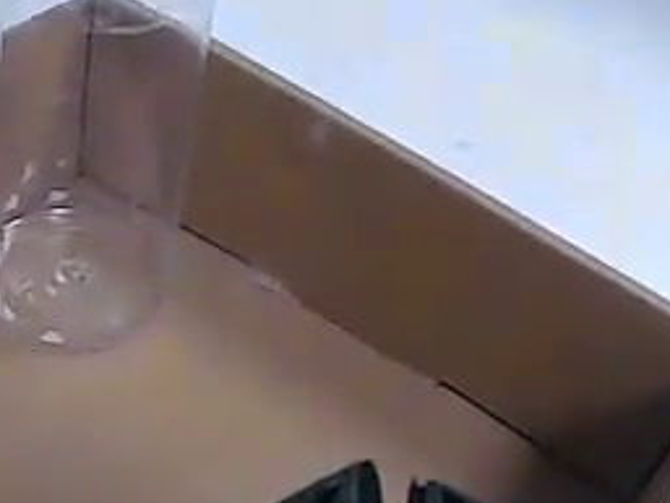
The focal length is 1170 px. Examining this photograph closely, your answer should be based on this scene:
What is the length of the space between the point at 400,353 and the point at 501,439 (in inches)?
1.20

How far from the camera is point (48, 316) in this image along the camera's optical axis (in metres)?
0.248

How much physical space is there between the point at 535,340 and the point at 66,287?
96mm

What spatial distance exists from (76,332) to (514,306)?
0.091 meters

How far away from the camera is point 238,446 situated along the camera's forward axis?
0.807 feet

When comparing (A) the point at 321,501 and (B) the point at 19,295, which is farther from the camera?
(B) the point at 19,295

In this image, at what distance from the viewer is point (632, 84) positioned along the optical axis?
0.371m

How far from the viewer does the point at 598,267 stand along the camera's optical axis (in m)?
0.223

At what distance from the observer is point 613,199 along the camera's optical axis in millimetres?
329

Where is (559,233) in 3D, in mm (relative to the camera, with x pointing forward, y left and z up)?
(315, -61, 5)

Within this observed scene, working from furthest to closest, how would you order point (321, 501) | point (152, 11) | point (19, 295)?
point (19, 295) → point (152, 11) → point (321, 501)

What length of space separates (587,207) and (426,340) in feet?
0.289

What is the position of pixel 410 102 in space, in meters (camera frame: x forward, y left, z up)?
(0.343, -0.022, 0.043)

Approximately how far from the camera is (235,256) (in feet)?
0.931

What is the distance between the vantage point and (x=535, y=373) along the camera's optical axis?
24.5 centimetres

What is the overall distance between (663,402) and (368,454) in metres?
0.064

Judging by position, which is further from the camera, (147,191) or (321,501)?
(147,191)

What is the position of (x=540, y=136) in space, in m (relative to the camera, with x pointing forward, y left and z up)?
(0.343, -0.060, 0.034)

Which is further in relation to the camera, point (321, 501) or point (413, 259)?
point (413, 259)

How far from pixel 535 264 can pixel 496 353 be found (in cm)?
2.8

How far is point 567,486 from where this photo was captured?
0.253 m

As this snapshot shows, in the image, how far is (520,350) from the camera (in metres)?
0.245

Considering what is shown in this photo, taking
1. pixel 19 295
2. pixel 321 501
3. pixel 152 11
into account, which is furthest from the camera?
pixel 19 295
